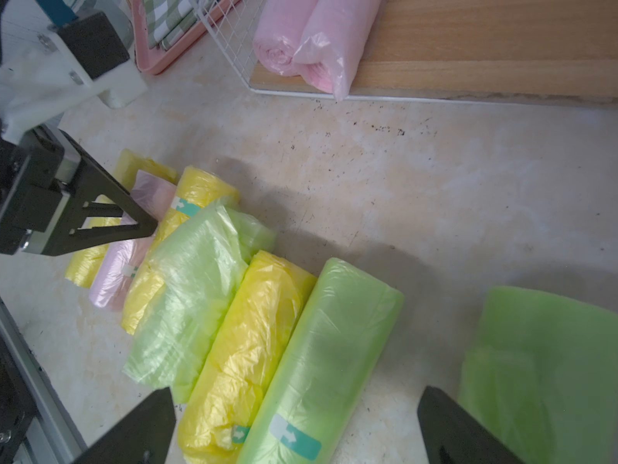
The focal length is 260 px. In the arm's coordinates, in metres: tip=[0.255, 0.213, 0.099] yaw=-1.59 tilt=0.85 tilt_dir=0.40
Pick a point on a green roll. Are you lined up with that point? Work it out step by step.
Green roll: at (325, 352)
Spot straight below the gripper: (337, 376)
Gap right in the picture ~ -0.006 m
Gap up in the picture ~ 0.011 m
Picture right, in the arm's axes = (cos(yaw), sin(yaw)) = (cos(-1.59), sin(-1.59)) = (-0.019, -1.000)
Picture up, in the arm's axes = (-sin(yaw), cos(yaw)) = (1.000, -0.019)
Move = gap right * picture right + gap up * picture up = -0.006 * (-0.019, -1.000) + 0.011 * (1.000, -0.019) = (0.011, 0.006) m
Goal = tip + move = (0.255, 0.213) + (0.011, 0.006) = (0.266, 0.219) m
Distance to move = sqrt(0.011**2 + 0.006**2) = 0.013 m
Lined up (within 0.02 m)? 0.013 < 0.02, so yes
